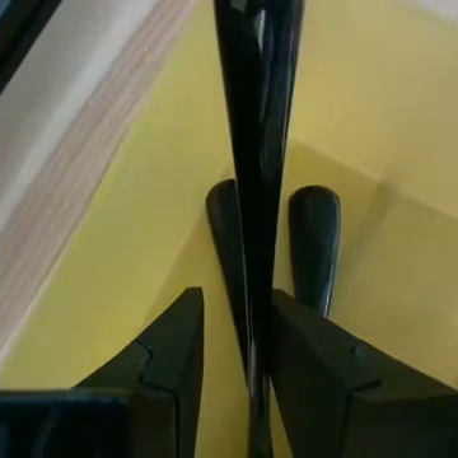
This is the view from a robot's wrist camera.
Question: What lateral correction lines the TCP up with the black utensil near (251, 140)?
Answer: right: 0.1 centimeters

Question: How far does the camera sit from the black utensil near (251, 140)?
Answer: 8.3 centimeters

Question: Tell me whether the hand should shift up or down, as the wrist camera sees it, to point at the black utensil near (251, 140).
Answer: up

